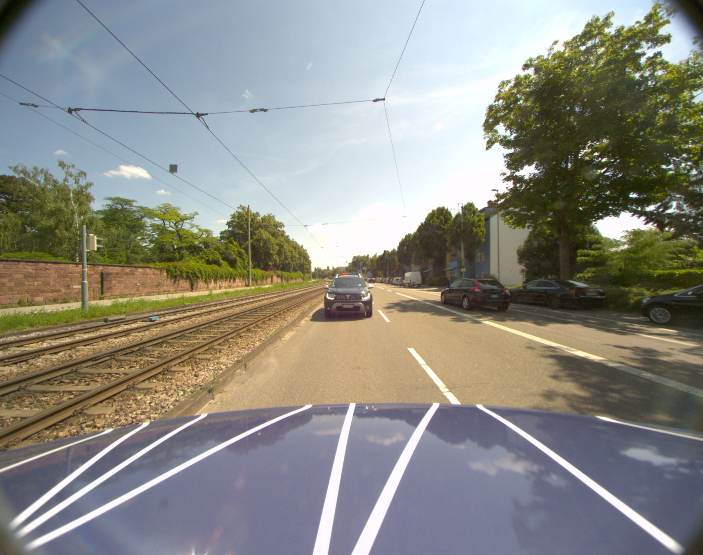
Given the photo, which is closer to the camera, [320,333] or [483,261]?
[320,333]

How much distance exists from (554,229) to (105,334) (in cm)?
2464

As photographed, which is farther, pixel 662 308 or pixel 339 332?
pixel 662 308

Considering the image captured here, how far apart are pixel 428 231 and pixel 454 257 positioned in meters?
6.64

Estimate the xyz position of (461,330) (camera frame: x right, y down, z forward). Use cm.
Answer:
(318, 147, 723)

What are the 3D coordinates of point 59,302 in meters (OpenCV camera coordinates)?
(-14.45, 1.12, 12.16)

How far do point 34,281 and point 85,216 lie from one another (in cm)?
2350

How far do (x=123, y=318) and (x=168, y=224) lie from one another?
38.0m

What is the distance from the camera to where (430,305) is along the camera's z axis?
43.3ft

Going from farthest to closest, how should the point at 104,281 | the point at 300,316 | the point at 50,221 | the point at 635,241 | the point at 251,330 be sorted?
the point at 50,221 > the point at 635,241 > the point at 104,281 > the point at 300,316 > the point at 251,330

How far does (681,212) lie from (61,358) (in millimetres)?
42409

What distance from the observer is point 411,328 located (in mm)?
7689

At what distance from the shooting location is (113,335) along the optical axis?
292 inches

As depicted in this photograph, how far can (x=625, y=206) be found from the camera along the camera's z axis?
1277cm

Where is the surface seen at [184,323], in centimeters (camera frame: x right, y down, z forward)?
(-620, 160, 907)

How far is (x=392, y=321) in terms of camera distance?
887 centimetres

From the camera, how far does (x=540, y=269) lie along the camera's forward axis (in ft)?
68.2

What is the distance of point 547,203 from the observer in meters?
13.2

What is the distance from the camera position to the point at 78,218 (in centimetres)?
2695

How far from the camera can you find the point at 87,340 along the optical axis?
6.92 m

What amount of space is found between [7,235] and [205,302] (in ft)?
100

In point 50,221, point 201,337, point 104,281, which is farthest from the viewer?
point 50,221

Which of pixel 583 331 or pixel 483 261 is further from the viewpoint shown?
pixel 483 261
